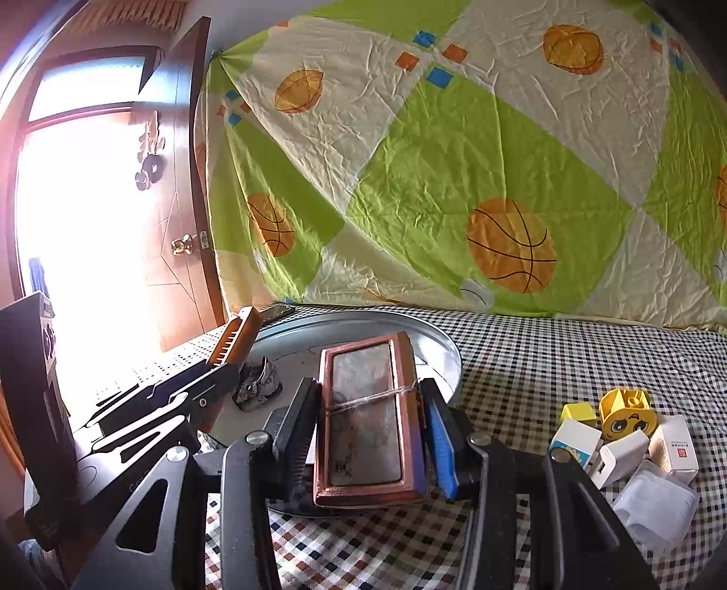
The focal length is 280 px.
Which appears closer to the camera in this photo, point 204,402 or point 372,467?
point 372,467

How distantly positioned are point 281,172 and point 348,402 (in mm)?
601

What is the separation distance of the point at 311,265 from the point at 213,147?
1.528 ft

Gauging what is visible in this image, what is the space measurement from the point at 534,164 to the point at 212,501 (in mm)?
572

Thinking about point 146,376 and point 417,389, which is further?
point 146,376

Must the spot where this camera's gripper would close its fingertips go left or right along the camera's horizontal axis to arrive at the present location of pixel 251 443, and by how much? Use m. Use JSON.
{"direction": "left", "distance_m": 0.035}

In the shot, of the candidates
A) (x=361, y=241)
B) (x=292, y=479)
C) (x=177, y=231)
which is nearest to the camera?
(x=292, y=479)

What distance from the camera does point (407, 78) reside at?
1.178ft

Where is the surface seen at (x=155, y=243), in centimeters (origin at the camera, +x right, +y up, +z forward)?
(-86.5, 28.4, 87.5)

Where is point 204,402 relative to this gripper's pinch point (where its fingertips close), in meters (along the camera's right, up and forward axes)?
(-0.097, -0.017, 0.009)

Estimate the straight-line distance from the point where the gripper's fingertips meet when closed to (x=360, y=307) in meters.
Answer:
0.48

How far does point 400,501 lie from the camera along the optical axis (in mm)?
77

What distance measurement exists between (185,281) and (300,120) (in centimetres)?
66.9

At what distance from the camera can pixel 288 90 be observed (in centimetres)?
45.9

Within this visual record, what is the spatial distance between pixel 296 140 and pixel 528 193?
0.46m

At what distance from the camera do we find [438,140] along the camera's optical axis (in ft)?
1.27

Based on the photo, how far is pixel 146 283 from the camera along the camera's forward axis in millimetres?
1044

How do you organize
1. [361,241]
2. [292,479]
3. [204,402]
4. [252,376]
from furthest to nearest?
[361,241]
[252,376]
[204,402]
[292,479]

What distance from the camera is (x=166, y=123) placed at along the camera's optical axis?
0.63 meters

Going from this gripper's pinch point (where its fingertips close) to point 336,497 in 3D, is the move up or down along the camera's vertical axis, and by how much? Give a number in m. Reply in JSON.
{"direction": "down", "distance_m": 0.027}

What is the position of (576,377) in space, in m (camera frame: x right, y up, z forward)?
(0.257, -0.079, 0.264)

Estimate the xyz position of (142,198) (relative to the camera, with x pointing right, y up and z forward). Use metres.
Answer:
(-0.973, 0.495, 0.842)

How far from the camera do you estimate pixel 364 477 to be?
84 millimetres

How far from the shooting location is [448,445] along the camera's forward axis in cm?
7.3

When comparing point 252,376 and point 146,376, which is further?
point 146,376

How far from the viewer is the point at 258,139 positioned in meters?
0.55

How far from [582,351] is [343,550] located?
38.2cm
